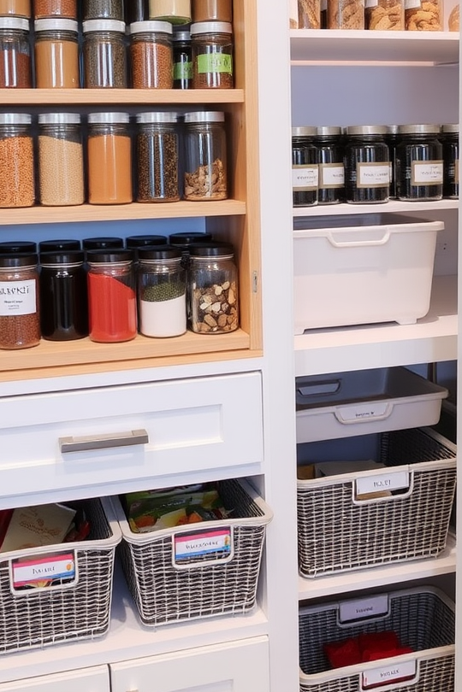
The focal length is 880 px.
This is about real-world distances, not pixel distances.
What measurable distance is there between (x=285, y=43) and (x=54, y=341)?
2.18 feet

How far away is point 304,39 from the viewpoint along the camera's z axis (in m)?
1.66

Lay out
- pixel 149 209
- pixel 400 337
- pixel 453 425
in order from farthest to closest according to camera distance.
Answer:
1. pixel 453 425
2. pixel 400 337
3. pixel 149 209

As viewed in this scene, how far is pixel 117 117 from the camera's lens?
1492 mm

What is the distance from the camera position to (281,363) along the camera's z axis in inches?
63.5

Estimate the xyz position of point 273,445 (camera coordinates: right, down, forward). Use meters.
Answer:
(0.08, 0.18, 1.64)

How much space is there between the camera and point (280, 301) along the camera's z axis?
160 centimetres

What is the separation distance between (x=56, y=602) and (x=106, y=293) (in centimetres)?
53

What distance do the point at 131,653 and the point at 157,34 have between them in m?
1.07

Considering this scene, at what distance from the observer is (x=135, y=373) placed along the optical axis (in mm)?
1526

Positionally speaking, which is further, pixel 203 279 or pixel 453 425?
pixel 453 425

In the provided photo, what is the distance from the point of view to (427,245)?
182 cm

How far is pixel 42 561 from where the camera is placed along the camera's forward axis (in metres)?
1.53

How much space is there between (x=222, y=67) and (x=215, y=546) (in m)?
0.85

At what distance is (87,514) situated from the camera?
182 cm

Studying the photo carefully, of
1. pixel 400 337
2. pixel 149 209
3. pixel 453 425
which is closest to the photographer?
pixel 149 209

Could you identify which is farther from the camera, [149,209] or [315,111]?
[315,111]

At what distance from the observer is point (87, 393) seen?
4.96 ft

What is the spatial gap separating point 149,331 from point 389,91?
40.6 inches

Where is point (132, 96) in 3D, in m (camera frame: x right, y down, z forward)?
(-0.16, -0.41, 1.44)

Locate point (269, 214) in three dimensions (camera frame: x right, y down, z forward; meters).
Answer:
(0.07, -0.23, 1.56)

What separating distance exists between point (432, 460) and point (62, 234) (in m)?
0.93
